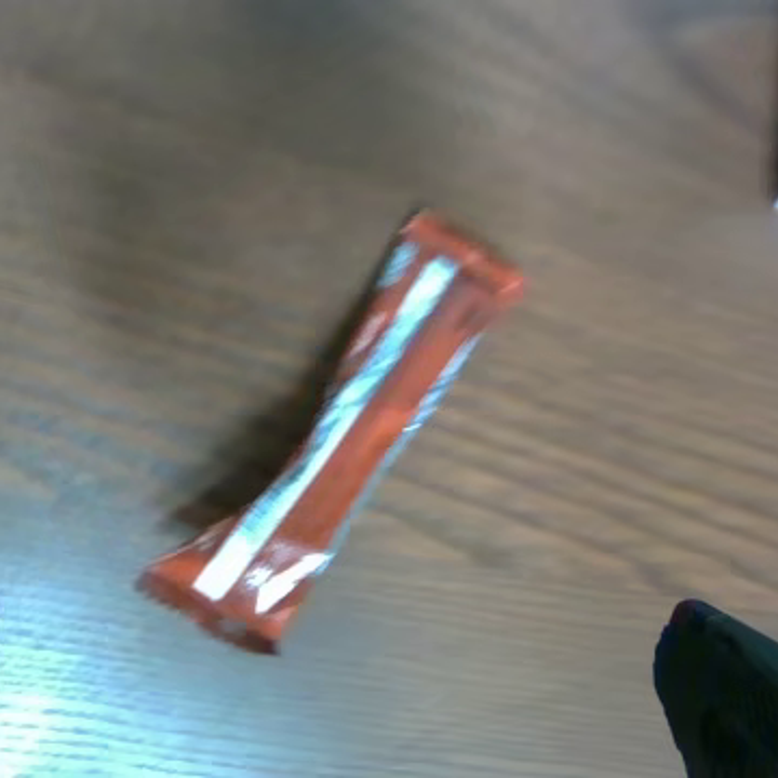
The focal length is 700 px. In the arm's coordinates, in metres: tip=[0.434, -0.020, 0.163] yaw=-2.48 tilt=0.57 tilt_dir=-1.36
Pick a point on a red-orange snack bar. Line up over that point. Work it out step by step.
Red-orange snack bar: pixel (236, 575)
Spot straight below the gripper: (196, 502)
Offset right in the picture ≈ 0.010 m
Offset up in the picture ≈ -0.021 m
Picture right, in the arm's axes = (cos(yaw), sin(yaw)) = (cos(-2.48), sin(-2.48)) = (-0.789, -0.614)
Picture up, in the arm's axes = (-sin(yaw), cos(yaw)) = (0.614, -0.789)
Move = offset right × picture right + offset up × picture up = 0.010 × (-0.789, -0.614) + (-0.021) × (0.614, -0.789) = (-0.021, 0.010) m
New position = tip + move = (0.434, -0.020) + (-0.021, 0.010) = (0.413, -0.010) m
Length of the move = √((-0.021)² + 0.010²) = 0.023 m
Already lined up (within 0.02 m)? 0.023 ≥ 0.02, so no
